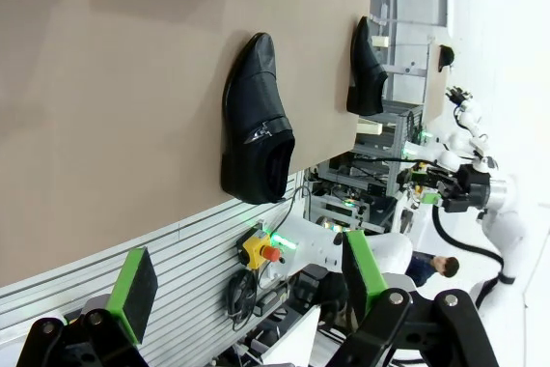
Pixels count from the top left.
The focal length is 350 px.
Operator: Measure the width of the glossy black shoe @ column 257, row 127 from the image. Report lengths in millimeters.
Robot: About 98 millimeters
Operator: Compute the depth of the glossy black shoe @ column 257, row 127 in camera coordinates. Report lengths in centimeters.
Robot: About 51.1 centimeters
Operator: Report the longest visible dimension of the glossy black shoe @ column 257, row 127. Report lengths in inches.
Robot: About 10.5 inches
